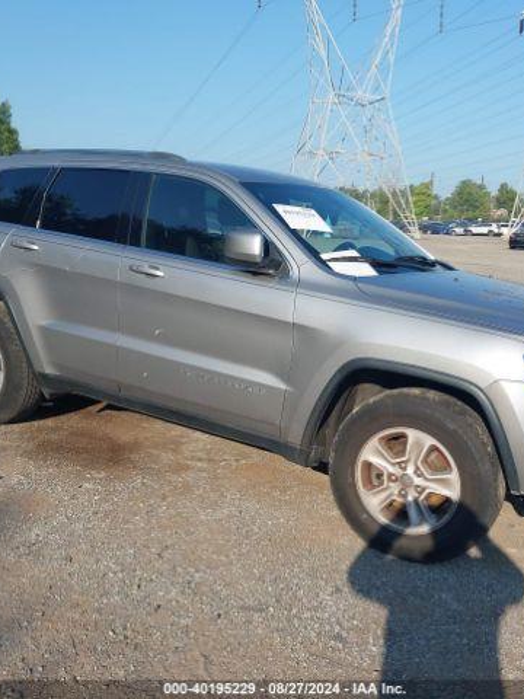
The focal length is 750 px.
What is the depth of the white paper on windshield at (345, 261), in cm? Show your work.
Opposite edges: (320, 255), (377, 274)
Real span ≈ 32.8 cm
Apparent span = √((377 - 320)² + (274 - 255)²) = 60 px
Depth = focal length · real span / apparent span = 750 · 32.8 / 60 = 410.0 cm
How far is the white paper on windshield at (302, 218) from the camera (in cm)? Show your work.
Opposite edges: (272, 206), (332, 232)
Real span ≈ 37.7 cm
Apparent span = √((332 - 272)² + (232 - 206)²) = 65 px
Depth = focal length · real span / apparent span = 750 · 37.7 / 65 = 435.0 cm
